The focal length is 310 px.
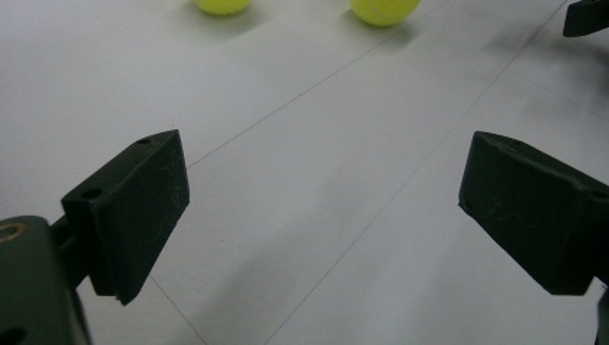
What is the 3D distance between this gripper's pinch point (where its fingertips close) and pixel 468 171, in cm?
4.7

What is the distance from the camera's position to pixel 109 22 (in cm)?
23.9

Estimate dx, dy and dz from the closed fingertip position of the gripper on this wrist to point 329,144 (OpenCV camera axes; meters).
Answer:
(0.011, -0.013, 0.086)

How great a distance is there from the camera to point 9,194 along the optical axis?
0.15 metres

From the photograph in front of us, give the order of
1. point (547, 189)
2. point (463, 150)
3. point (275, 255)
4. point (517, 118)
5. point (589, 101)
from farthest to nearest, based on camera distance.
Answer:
point (589, 101), point (517, 118), point (463, 150), point (275, 255), point (547, 189)

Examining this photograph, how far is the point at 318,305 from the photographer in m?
0.14

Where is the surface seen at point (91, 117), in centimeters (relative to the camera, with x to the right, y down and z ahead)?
(-12.5, -3.2, 18.1)

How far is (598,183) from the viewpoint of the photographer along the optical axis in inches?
2.52

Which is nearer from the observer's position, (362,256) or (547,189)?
(547,189)

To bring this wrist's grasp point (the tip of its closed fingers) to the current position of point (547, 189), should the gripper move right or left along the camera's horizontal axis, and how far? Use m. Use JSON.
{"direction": "right", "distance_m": 0.048}

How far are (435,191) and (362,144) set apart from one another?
0.05 m

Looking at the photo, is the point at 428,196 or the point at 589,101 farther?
the point at 589,101

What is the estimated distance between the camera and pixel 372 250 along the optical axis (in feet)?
0.51

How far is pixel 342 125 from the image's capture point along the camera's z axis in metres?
0.20

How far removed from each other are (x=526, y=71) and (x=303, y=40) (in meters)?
0.20

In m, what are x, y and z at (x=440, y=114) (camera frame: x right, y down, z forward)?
(0.098, -0.042, 0.225)

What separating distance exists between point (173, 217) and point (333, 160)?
0.12 metres

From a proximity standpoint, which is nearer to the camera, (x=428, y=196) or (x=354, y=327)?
(x=354, y=327)

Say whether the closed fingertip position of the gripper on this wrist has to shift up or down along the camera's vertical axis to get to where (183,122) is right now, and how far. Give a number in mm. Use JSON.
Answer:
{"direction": "up", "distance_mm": 25}

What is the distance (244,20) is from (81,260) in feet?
0.82

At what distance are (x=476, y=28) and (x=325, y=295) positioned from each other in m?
0.31

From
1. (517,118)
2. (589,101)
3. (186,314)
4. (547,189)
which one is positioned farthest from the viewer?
(589,101)

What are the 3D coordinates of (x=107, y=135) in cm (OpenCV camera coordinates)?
(-11.1, -2.1, 17.4)

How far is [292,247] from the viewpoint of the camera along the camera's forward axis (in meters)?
0.15

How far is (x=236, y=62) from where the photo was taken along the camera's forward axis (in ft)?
0.75

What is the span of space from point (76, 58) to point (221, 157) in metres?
0.13

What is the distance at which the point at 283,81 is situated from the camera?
223mm
